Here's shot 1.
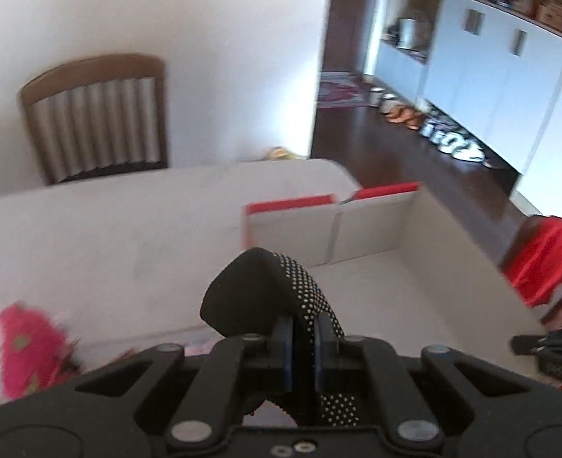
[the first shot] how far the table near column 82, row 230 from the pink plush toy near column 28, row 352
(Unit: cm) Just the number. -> 24.9
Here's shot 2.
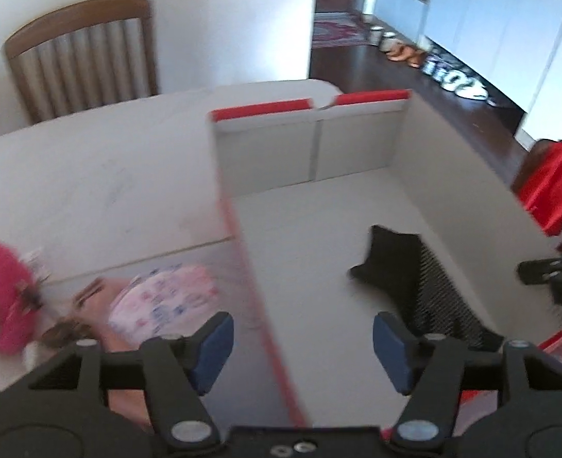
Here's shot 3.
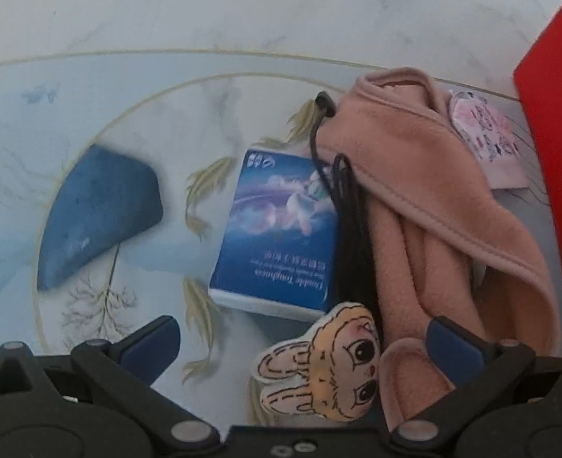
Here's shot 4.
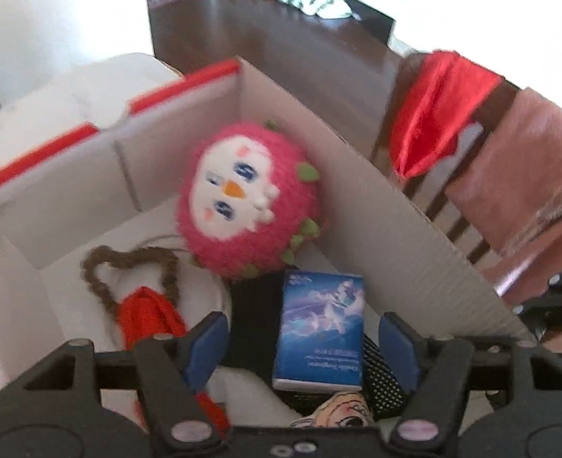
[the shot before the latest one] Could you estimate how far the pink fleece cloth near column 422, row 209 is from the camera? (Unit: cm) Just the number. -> 16.9
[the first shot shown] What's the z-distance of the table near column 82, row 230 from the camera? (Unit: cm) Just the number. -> 47.1
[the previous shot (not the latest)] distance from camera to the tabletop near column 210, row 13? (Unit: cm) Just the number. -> 26.4
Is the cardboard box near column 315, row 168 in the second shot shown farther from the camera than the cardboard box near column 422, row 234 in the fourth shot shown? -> Yep
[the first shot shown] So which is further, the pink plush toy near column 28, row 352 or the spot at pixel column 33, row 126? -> spot at pixel column 33, row 126
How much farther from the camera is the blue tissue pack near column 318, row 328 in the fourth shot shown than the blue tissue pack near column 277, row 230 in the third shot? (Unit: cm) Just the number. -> 5.6
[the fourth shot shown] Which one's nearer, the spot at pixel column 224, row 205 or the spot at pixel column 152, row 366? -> spot at pixel column 152, row 366
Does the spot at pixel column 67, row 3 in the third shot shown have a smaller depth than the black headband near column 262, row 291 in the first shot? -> Nope
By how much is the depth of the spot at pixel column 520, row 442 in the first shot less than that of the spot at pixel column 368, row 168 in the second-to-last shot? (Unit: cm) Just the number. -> 12.9
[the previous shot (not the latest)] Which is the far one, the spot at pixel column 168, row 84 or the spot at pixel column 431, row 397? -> spot at pixel column 168, row 84
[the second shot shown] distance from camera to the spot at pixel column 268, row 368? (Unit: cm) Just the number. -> 28.2
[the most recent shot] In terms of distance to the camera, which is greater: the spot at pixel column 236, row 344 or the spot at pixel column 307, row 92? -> spot at pixel column 307, row 92
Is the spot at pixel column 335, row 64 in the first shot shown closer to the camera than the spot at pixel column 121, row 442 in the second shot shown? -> Nope
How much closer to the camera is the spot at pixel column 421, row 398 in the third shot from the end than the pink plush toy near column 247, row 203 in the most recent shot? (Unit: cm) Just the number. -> 15.0
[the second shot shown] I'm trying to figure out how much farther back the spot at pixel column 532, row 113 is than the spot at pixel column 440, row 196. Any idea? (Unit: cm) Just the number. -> 124.1
